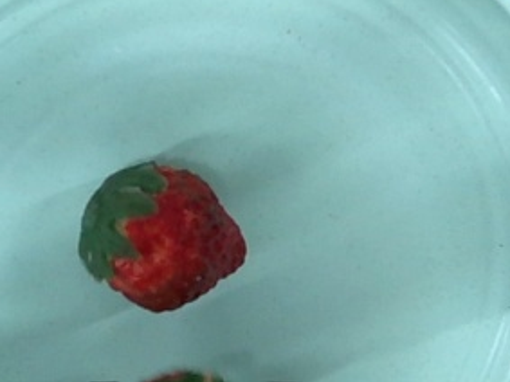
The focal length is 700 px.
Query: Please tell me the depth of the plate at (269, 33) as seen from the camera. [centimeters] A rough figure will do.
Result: Roughly 16 centimeters.
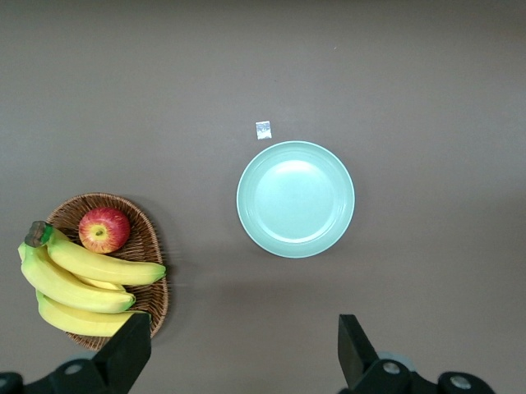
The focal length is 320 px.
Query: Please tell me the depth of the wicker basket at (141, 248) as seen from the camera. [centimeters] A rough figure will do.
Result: Roughly 55 centimeters.
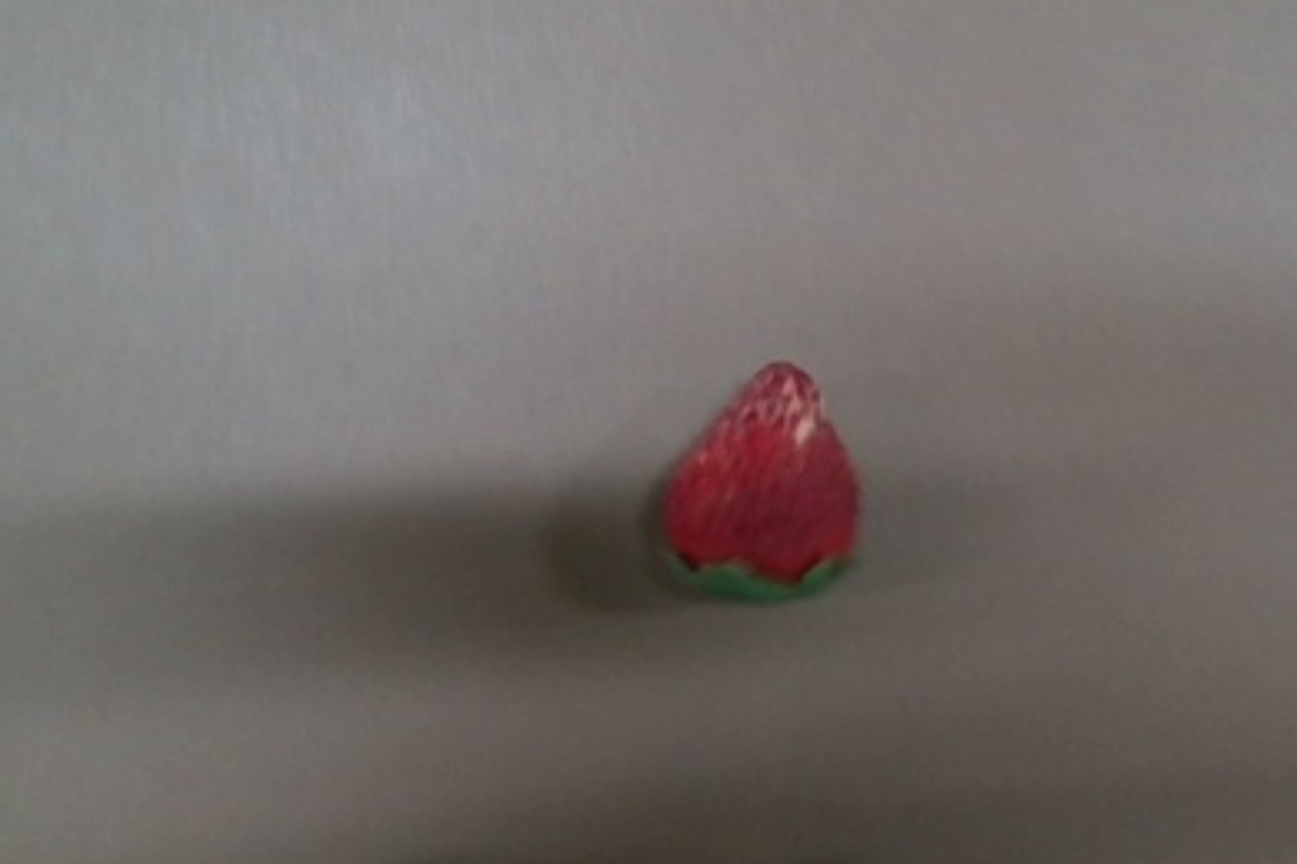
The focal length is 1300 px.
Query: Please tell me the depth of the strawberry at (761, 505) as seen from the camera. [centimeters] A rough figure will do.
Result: Roughly 21 centimeters.
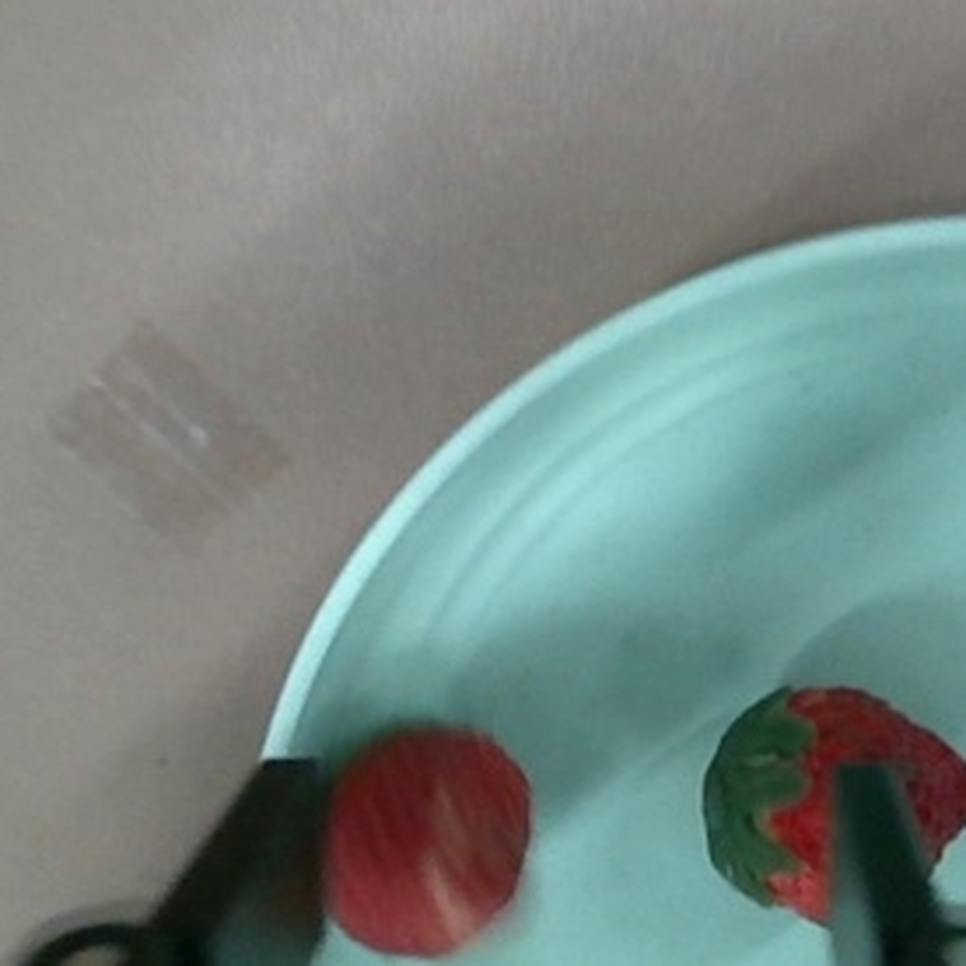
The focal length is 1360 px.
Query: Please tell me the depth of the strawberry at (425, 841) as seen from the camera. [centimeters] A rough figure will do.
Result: Roughly 17 centimeters.
